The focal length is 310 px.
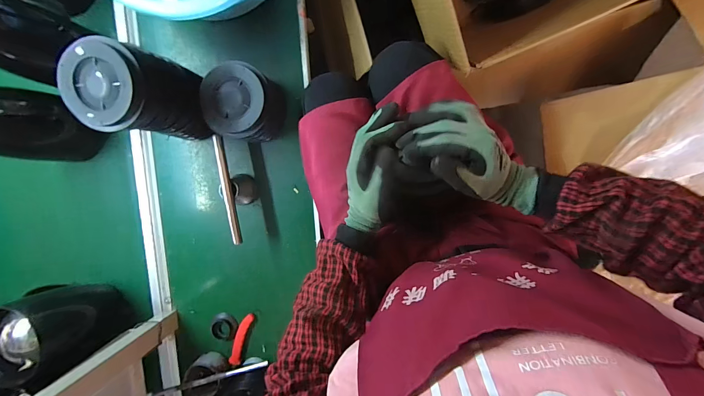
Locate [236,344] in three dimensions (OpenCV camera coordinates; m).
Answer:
(-0.239, 0.304, 0.645)

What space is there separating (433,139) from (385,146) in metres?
0.059

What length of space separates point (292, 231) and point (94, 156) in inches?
19.37

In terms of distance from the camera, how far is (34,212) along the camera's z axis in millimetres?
819

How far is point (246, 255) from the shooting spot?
650 millimetres

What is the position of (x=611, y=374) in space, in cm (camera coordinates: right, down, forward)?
(14.8, 10.0, 17.6)

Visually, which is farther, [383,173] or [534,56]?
[534,56]

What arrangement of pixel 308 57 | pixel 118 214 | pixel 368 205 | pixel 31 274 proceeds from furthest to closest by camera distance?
pixel 31 274 → pixel 118 214 → pixel 308 57 → pixel 368 205

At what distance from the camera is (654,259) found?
30.5 centimetres

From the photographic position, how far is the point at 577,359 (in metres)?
0.186

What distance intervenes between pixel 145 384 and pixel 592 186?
82.6cm

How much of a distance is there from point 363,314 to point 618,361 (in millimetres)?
263

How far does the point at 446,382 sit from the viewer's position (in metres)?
0.206

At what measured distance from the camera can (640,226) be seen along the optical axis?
300 millimetres

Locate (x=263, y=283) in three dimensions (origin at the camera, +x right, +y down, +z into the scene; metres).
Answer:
(-0.184, 0.178, 0.648)

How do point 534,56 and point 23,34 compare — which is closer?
point 23,34

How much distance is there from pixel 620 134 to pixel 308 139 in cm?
53.4

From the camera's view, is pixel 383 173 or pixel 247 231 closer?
pixel 383 173

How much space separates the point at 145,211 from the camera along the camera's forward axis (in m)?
0.647

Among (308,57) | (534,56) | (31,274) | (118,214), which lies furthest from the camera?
(31,274)

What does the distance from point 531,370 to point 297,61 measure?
0.584m

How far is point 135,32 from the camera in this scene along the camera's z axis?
2.040ft

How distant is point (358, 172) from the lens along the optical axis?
15.40 inches
